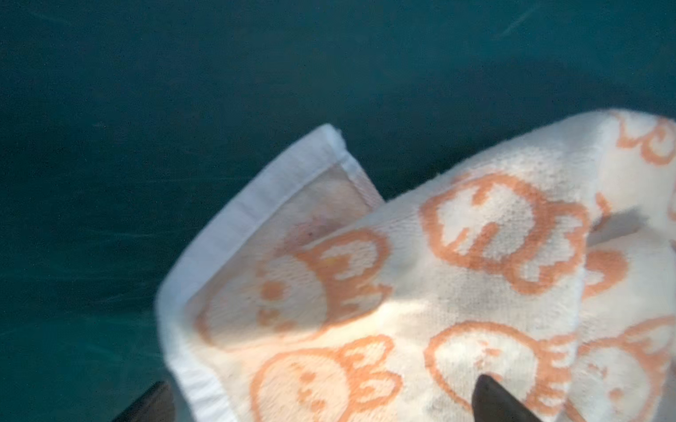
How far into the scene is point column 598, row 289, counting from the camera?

14.5 centimetres

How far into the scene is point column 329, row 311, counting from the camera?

11.9 centimetres

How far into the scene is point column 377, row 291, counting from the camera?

12.0 centimetres

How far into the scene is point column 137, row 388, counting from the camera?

12.1 centimetres

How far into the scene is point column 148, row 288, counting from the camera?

11.6 centimetres

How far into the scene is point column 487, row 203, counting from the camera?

12.1 centimetres

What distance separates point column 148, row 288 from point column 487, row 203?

13.9 centimetres

